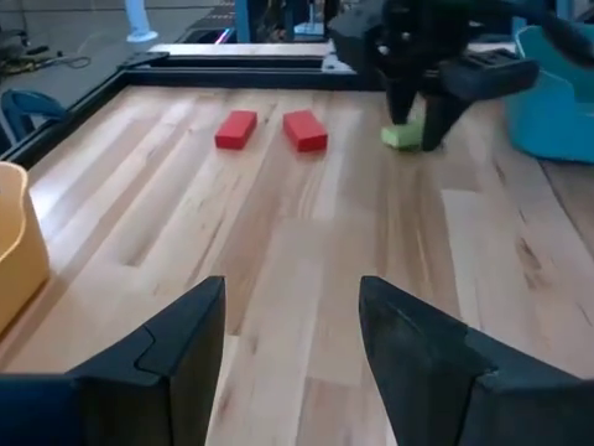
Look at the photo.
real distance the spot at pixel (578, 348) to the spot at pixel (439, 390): 21.9cm.
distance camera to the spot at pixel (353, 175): 37.6cm.
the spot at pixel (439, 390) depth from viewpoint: 7.1cm.
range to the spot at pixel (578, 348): 23.9cm.
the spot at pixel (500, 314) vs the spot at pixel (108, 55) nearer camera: The spot at pixel (500, 314).
